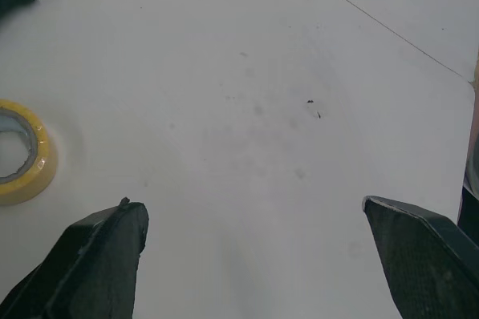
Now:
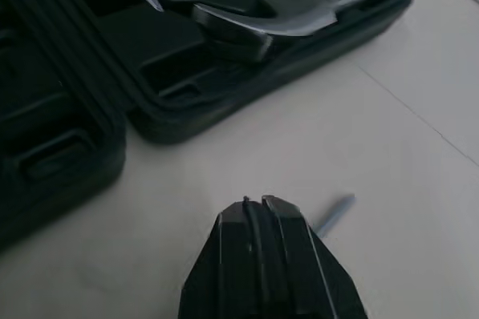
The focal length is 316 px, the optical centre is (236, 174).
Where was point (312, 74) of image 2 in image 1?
out of view
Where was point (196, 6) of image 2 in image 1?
out of view
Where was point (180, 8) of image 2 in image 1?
out of view
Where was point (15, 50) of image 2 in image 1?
out of view
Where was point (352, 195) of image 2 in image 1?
out of view
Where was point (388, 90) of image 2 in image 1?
out of view
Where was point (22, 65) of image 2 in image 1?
out of view
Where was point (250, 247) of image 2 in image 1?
on the gripper
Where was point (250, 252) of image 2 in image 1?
on the gripper
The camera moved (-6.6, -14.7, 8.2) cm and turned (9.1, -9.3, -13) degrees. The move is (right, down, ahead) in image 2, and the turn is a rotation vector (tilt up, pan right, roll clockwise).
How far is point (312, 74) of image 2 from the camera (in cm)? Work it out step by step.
Match in image 1: out of view, so can't triangulate
Depth by eye ≈ 19.3 cm
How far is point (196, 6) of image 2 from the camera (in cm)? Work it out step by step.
Match in image 1: out of view, so can't triangulate
Depth by eye ≈ 15.3 cm
